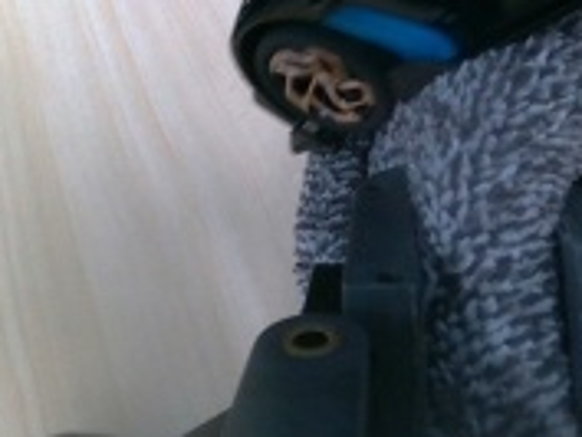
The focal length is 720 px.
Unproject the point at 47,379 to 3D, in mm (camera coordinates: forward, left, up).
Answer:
(214, 66, -45)

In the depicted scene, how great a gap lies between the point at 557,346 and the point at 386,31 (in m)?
0.046

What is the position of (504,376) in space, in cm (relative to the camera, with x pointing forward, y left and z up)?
(7.9, -2.4, -1.8)

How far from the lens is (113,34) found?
0.937 ft

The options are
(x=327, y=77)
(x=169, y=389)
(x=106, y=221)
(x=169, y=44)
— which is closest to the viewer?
(x=327, y=77)

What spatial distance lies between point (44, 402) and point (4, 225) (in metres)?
0.069

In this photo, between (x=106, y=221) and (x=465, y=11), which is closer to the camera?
(x=465, y=11)

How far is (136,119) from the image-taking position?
25.7 centimetres

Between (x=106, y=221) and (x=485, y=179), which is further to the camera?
(x=106, y=221)

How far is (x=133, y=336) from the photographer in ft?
0.692

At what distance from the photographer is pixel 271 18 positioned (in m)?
0.100

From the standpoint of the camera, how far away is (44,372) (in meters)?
0.216

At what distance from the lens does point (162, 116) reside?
0.829ft

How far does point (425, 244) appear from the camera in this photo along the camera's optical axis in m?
0.089

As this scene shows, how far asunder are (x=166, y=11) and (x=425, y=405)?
233 mm

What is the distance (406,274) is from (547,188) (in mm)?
22

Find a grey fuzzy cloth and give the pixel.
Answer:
(504, 185)

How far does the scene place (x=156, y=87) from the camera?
26.2 centimetres
